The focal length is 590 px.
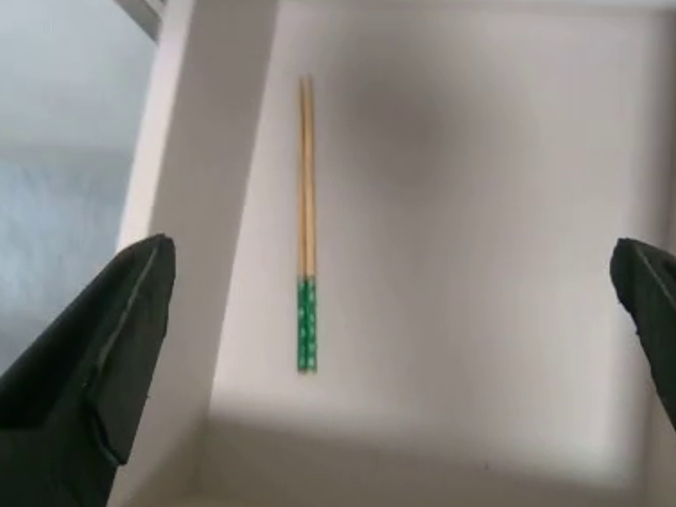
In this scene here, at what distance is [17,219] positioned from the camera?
3.158ft

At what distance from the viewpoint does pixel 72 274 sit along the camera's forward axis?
929mm

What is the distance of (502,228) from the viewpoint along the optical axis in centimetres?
44.7

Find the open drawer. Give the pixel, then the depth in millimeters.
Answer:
(187, 215), 405 millimeters

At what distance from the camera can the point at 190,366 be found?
0.437 m

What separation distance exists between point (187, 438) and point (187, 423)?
0.011 meters

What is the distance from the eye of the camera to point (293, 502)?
17.01 inches

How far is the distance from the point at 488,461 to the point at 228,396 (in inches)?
8.10

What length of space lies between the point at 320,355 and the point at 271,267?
83 mm

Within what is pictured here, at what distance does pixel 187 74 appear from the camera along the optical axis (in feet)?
1.240

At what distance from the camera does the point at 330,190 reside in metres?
0.483

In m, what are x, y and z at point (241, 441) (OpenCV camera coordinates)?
(-0.076, 0.147, 0.455)

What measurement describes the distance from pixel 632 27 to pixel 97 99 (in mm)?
435

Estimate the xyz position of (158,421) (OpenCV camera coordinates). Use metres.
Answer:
(-0.122, 0.115, 0.400)

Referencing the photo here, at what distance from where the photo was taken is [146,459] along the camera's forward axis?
0.384 metres
